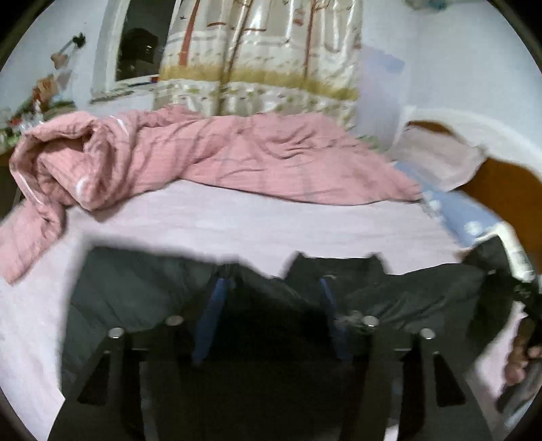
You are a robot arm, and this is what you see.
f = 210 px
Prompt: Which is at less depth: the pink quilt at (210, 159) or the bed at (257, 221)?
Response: bed

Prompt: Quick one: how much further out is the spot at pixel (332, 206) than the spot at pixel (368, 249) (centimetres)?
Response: 12.6

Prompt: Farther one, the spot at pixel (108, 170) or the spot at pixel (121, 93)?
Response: spot at pixel (121, 93)

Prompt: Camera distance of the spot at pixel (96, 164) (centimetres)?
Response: 28.5

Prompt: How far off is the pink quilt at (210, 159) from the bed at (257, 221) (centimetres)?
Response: 24.9

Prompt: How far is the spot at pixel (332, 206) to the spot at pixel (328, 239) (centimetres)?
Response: 14.3

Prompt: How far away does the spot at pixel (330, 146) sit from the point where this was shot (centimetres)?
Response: 71.2

